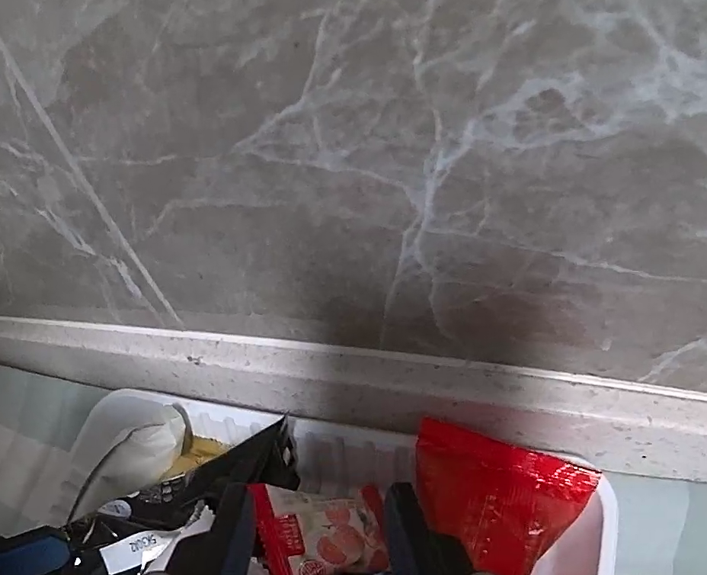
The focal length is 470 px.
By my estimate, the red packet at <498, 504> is 15 cm from the camera.
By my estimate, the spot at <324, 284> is 17 cm from the camera.
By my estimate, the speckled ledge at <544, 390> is 17 cm from the camera.
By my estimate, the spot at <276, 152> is 13 cm from the camera.
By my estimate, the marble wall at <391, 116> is 11 cm from the camera.
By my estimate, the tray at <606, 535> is 14 cm from the camera.
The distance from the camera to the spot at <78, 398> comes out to 27 cm.
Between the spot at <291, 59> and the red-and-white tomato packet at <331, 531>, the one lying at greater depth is the red-and-white tomato packet at <331, 531>.
